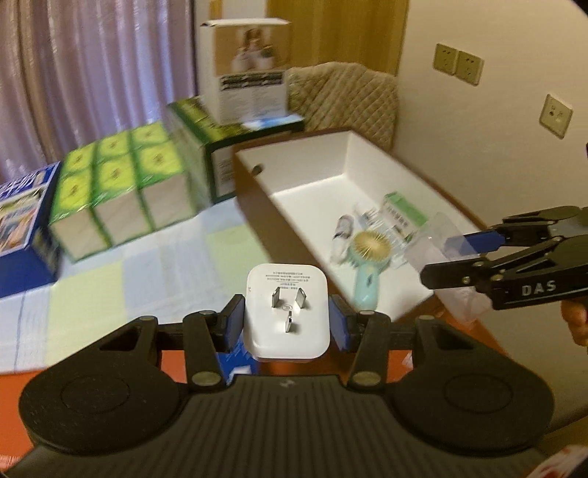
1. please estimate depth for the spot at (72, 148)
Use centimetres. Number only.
104.7
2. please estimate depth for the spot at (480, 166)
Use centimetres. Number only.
67.0
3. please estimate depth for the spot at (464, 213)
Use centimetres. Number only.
33.5
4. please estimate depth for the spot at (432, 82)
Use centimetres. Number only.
69.6
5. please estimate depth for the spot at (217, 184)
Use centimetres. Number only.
46.6
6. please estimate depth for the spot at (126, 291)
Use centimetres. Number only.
34.6
